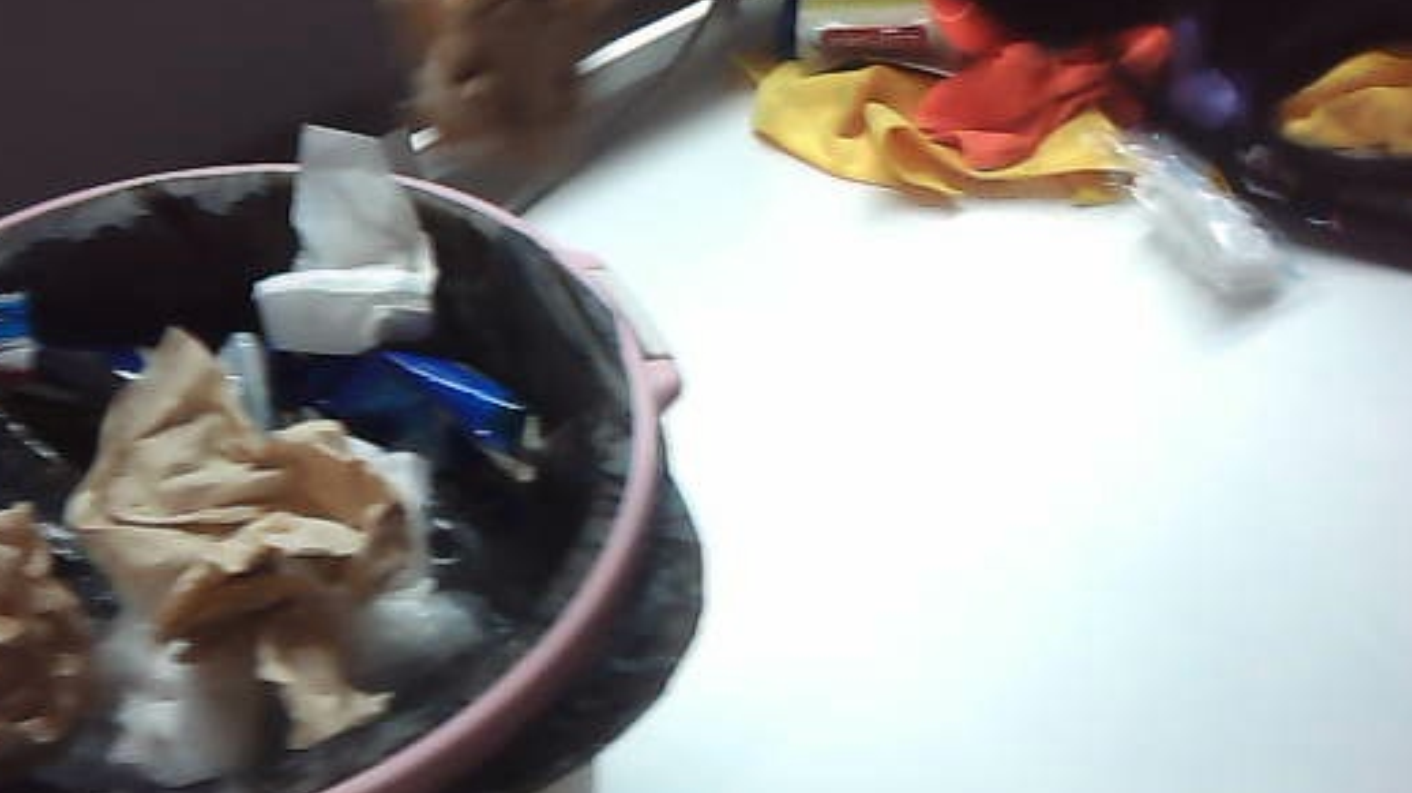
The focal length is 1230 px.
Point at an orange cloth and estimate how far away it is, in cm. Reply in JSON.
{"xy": [1009, 102], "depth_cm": 80.9}
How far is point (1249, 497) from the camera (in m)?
0.634
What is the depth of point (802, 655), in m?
0.588
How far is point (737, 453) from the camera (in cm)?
67.5
